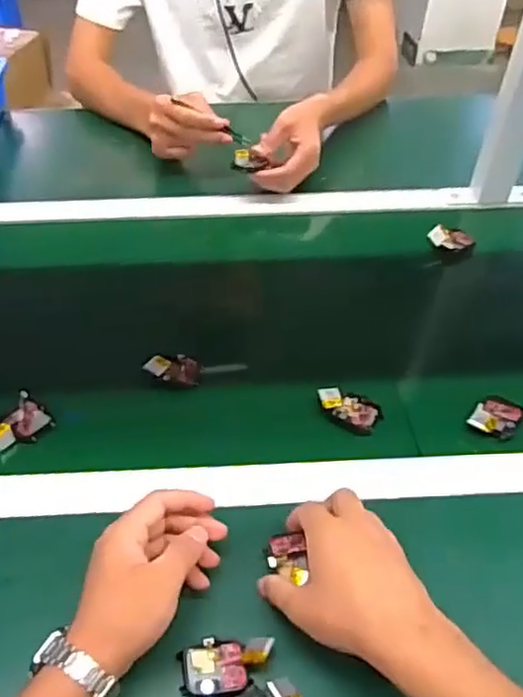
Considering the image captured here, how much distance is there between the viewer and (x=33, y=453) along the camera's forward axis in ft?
1.849

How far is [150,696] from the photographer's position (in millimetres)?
404

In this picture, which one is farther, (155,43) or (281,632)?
(155,43)

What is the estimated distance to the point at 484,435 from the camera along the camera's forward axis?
59.1cm

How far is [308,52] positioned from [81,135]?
383mm

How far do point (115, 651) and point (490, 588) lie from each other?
507mm

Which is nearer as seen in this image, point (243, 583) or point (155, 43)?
point (243, 583)

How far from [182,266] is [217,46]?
392 mm

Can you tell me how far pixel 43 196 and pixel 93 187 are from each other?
88 mm

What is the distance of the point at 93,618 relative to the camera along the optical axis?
384mm

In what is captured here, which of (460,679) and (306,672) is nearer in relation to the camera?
(460,679)

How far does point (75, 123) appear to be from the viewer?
1073mm

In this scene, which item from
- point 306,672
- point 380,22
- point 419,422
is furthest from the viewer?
point 380,22

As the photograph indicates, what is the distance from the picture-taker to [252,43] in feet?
3.464

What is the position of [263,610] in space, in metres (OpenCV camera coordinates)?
(0.001, 0.189, 0.454)

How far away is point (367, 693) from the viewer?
421mm

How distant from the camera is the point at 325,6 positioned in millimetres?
1031

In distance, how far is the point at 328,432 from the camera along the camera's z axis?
1.962 ft

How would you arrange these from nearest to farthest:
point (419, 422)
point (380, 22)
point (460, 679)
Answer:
1. point (460, 679)
2. point (419, 422)
3. point (380, 22)

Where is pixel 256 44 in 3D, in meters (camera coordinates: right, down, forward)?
(-0.011, -0.463, 1.055)

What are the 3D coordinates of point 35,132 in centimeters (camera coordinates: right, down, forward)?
(-36.9, -34.7, 106.8)

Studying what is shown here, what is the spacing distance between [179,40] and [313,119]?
342 mm

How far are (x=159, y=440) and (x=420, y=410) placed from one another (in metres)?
0.240
